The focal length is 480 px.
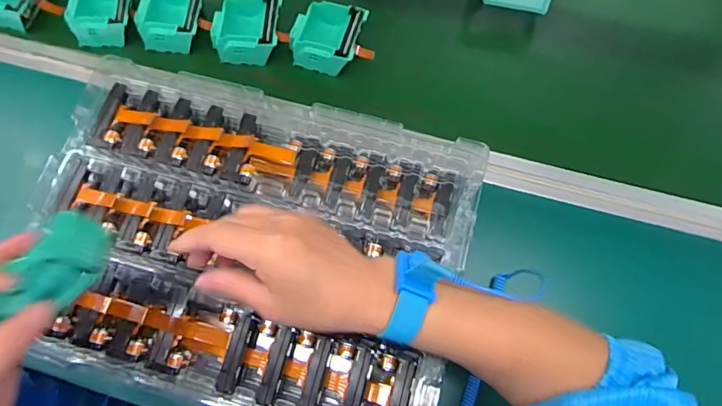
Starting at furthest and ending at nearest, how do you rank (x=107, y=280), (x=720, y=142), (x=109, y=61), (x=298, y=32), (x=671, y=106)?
(x=671, y=106), (x=720, y=142), (x=298, y=32), (x=109, y=61), (x=107, y=280)

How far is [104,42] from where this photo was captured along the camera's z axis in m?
0.561

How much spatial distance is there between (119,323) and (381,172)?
260mm

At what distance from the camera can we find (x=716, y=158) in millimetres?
725

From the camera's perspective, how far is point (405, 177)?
0.448 metres

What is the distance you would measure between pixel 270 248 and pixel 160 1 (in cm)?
42.7

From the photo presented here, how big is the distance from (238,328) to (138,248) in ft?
0.372

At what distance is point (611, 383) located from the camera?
31.2 centimetres

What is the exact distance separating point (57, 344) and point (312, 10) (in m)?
0.425

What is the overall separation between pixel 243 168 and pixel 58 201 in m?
0.169

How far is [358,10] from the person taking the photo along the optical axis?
1.811ft

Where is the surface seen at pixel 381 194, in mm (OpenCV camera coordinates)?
(18, -8, 443)

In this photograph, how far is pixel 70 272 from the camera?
11.17 inches

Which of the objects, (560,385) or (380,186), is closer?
(560,385)

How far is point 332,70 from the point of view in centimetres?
55.2

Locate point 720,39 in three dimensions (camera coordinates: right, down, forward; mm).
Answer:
(560, -256, 759)

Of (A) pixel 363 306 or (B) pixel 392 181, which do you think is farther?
(B) pixel 392 181

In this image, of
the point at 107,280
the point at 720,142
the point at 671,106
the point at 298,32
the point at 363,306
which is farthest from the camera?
the point at 671,106

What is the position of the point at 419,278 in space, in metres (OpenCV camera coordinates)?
(0.036, 0.048, 0.305)

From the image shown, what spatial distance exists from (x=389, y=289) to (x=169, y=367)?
197mm

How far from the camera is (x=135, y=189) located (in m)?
0.424

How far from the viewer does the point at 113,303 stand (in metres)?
0.380

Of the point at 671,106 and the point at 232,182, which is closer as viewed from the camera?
the point at 232,182
